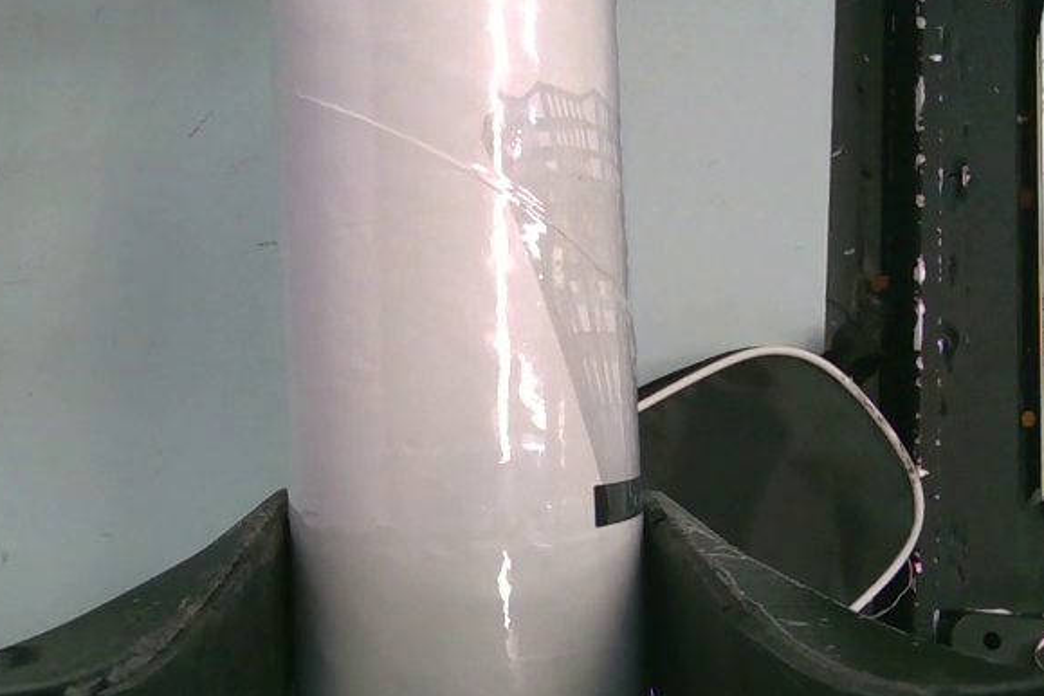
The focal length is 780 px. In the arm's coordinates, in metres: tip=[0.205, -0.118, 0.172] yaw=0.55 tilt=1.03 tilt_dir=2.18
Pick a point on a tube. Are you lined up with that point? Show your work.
Tube: at (455, 341)
Where the gripper would land if it went straight down: (475, 508)
Gap right in the picture ~ 0.002 m
Gap up in the picture ~ 0.021 m
Picture right, in the arm's axes = (cos(yaw), sin(yaw)) = (cos(0.55), sin(0.55)) = (0.853, 0.523)
Picture up, in the arm's axes = (-sin(yaw), cos(yaw)) = (-0.523, 0.853)
Move = gap right * picture right + gap up * picture up = 0.002 * (0.853, 0.523) + 0.021 * (-0.523, 0.853) = (-0.009, 0.019) m
Goal = tip + move = (0.205, -0.118) + (-0.009, 0.019) = (0.196, -0.099) m
Length of the move = sqrt((-0.009)**2 + 0.019**2) = 0.021 m
Lined up (within 0.02 m)? 0.021 >= 0.02, so no
